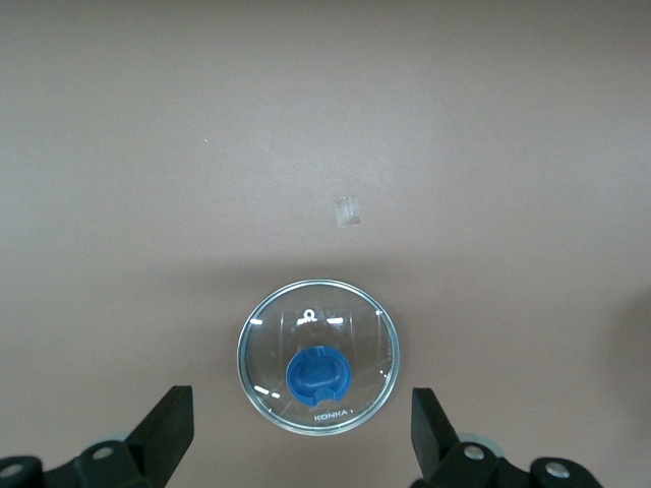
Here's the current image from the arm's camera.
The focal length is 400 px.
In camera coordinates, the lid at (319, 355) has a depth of 37.0 cm.
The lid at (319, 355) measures 17.1 cm across.
